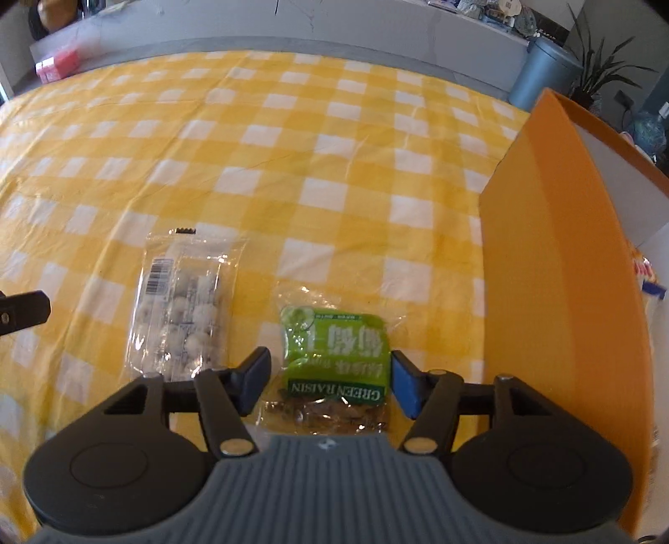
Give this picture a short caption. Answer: Gripper reaching for a snack packet
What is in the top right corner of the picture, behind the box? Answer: A spiky-leaved plant
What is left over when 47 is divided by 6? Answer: The remainder is 5, since 6 times 7 is 42.
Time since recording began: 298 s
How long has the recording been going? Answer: The recording has been going for 298 seconds.
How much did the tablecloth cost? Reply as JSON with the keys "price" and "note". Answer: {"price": null, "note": "The photo doesn't show what it cost."}
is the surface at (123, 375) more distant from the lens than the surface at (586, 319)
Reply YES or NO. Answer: YES
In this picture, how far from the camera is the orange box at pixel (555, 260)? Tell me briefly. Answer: Approximately 12.4 centimeters.
